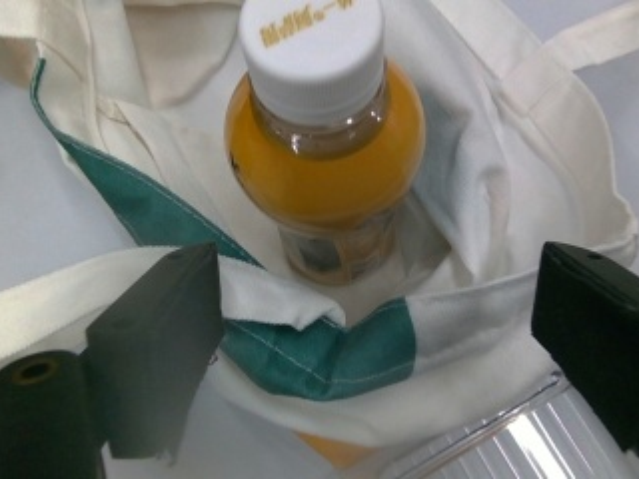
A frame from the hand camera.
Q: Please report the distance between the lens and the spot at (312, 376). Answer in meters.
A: 0.145 meters
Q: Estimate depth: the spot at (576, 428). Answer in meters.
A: 0.209 meters
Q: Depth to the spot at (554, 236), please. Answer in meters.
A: 0.183 meters
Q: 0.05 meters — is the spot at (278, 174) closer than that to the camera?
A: No
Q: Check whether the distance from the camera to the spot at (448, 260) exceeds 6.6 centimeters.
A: Yes
